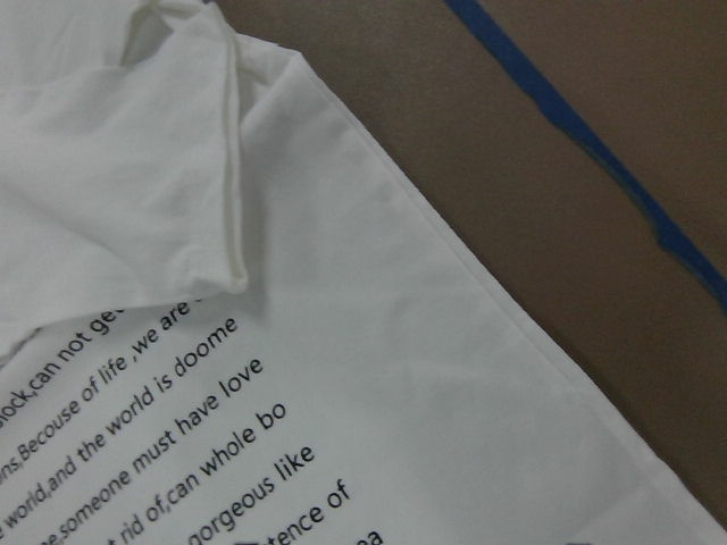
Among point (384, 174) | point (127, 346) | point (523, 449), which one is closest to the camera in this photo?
point (523, 449)

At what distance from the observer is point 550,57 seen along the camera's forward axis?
0.214 meters

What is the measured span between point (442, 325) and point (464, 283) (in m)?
0.020

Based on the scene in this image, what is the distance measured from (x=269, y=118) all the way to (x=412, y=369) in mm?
128

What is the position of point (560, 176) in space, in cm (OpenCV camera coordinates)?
(7.9, -3.8, 21.1)

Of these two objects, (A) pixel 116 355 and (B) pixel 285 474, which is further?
(A) pixel 116 355

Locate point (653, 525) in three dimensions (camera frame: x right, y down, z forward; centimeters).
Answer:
(10.6, 9.4, 19.3)

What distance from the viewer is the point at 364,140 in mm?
231

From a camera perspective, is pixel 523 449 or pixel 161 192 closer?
pixel 523 449

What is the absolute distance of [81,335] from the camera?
26.5 cm

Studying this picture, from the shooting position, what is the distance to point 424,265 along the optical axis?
0.221 meters

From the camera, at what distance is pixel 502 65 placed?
21.9 centimetres

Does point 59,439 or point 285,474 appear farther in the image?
point 59,439

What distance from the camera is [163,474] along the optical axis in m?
0.250

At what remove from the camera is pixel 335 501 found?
22.6 cm

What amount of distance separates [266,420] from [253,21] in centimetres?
18.9

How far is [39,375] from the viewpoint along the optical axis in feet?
0.890

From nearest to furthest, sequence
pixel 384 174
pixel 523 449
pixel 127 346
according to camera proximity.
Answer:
pixel 523 449, pixel 384 174, pixel 127 346

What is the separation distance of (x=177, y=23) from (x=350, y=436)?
0.694 ft

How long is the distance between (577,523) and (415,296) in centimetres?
10.6

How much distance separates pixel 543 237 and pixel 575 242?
0.040 feet

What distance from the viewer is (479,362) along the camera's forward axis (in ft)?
0.697

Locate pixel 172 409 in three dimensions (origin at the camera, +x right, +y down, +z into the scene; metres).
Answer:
(-0.092, 0.066, 0.251)
